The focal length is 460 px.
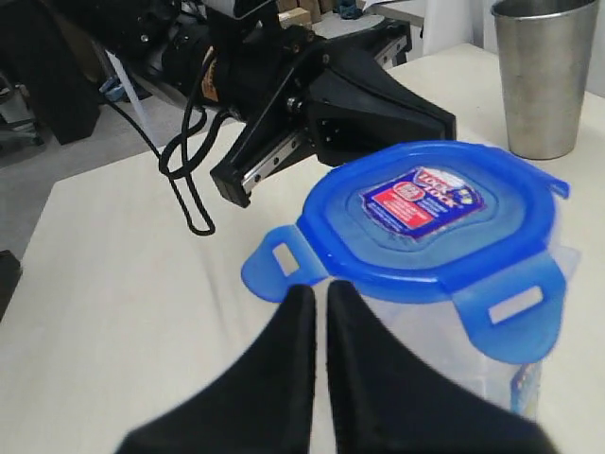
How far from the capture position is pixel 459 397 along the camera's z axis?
0.212 ft

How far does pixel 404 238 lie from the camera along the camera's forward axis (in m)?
0.160

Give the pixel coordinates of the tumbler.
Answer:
[541, 76]

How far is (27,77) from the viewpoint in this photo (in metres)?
2.910

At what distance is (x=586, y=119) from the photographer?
52.9 centimetres

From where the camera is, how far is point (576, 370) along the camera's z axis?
0.300 m

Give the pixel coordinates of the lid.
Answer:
(425,207)

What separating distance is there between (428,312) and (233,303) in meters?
0.300

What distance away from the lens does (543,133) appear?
1.543 ft

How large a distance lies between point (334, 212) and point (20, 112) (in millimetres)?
3750

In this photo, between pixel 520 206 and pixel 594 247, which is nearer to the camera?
pixel 520 206

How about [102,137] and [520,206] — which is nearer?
[520,206]

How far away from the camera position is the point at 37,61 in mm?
2927

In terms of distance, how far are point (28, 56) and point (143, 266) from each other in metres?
2.975

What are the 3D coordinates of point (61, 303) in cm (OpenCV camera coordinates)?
(-25.0, 9.8, 49.0)

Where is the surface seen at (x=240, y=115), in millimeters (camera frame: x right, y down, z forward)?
(-38, -58, 293)

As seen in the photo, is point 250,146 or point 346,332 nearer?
point 346,332

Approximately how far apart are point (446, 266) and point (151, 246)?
45.0 centimetres

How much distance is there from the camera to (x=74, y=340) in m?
0.439
